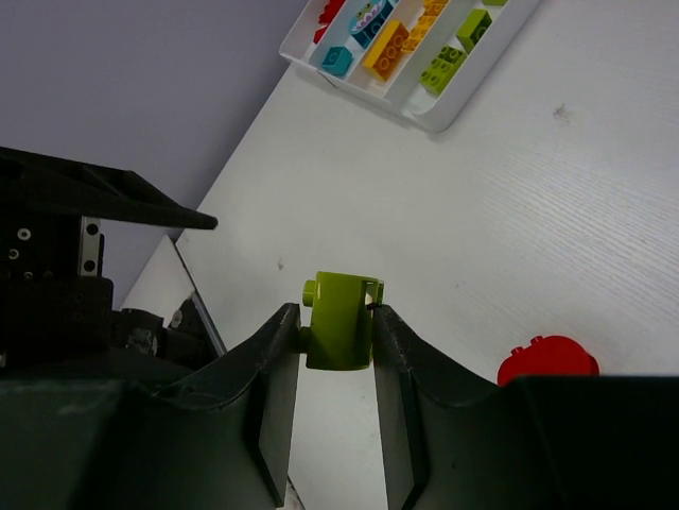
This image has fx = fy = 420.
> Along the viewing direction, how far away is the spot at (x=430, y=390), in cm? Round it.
7cm.
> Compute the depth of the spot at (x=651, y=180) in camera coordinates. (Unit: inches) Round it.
12in.
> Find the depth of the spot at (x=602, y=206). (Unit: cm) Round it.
32cm.
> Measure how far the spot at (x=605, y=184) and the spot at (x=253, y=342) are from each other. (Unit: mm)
325mm.
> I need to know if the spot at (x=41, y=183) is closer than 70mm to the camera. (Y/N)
N.
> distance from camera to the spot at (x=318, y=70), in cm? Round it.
56cm.
